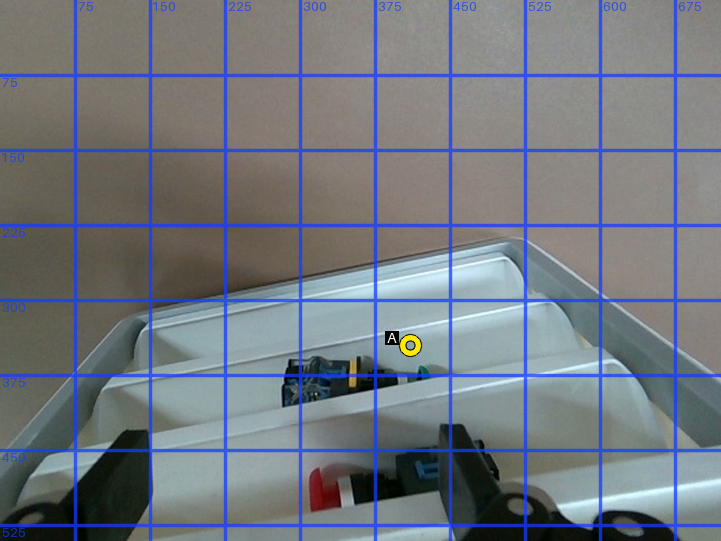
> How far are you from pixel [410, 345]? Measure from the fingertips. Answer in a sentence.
It measures 4.8 in.
